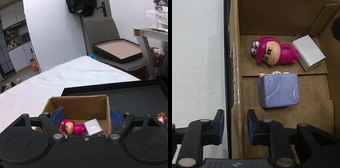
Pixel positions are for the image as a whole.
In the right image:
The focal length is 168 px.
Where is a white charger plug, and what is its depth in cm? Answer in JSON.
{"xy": [309, 55], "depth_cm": 21.9}
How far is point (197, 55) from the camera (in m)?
0.255
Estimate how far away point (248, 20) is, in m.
0.220
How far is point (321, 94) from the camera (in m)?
0.225
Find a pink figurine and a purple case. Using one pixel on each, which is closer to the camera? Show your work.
Pink figurine: pixel (273, 54), depth ~ 20.8 cm
Purple case: pixel (278, 91), depth ~ 18.4 cm
Comparison: 18.4 < 20.8
Closer to the camera: purple case
